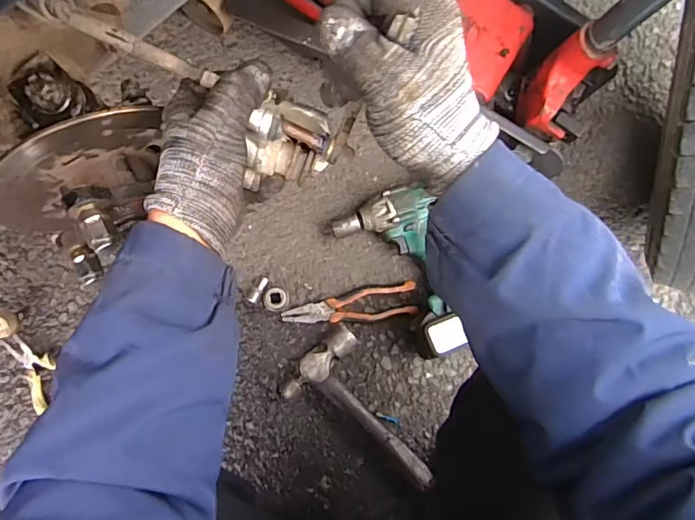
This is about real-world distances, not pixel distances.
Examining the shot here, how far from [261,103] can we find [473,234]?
15.7cm

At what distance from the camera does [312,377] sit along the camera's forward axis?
654 millimetres

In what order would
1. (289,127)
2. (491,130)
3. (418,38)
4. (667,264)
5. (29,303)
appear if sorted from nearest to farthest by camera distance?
1. (418,38)
2. (491,130)
3. (289,127)
4. (667,264)
5. (29,303)

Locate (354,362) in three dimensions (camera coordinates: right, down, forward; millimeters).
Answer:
(10, 155, 712)

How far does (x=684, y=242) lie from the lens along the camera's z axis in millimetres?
496

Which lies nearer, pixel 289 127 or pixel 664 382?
pixel 664 382

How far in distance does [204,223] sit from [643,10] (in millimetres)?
455

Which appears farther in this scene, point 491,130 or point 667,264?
point 667,264

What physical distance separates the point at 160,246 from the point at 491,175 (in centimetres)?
19.5

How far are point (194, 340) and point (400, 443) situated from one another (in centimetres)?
48.5

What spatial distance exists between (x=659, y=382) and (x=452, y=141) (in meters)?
0.174

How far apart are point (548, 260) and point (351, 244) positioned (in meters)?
0.477

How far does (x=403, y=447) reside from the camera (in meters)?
0.678

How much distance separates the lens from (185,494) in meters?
0.272

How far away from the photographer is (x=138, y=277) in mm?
281

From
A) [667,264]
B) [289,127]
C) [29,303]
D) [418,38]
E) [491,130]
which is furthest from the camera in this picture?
[29,303]

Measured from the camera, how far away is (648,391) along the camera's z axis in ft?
0.862

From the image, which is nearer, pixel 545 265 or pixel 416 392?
pixel 545 265

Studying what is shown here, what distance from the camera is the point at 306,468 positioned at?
0.682m

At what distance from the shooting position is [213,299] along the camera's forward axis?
0.308m

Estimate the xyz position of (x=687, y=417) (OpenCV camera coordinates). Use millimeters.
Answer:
(178, 83, 250)

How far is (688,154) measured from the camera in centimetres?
44.1

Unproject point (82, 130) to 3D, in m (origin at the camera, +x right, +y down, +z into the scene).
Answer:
(-0.178, -0.086, 0.328)
